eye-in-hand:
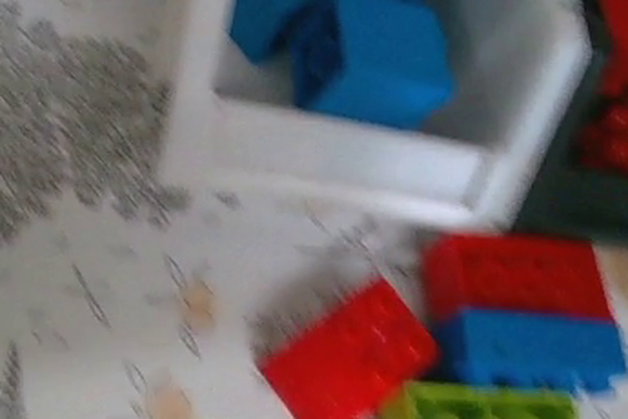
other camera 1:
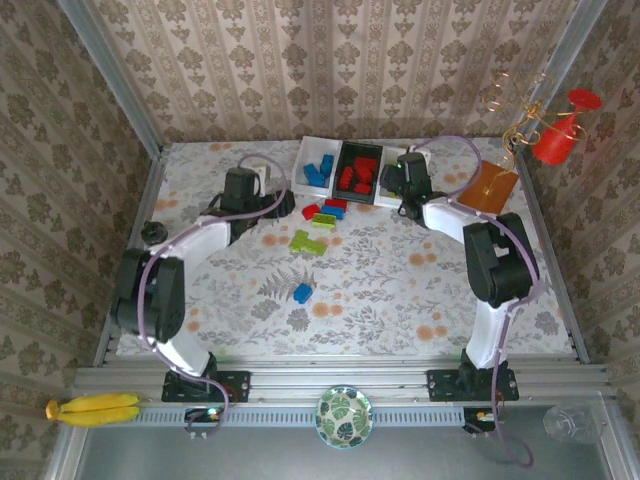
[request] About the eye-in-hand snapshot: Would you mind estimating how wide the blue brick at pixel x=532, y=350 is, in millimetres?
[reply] 23 mm
